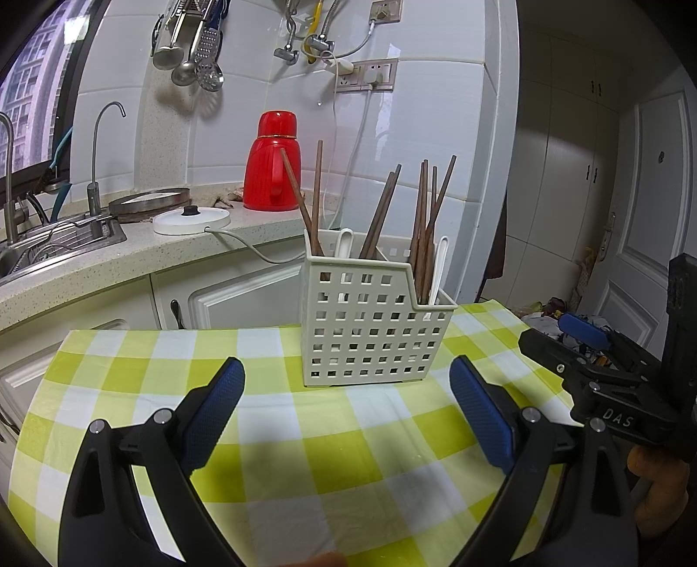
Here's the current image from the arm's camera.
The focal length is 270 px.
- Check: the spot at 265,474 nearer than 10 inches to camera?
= yes
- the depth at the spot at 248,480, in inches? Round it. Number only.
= 6
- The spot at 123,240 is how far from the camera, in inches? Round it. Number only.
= 13
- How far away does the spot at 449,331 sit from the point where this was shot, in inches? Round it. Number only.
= 16
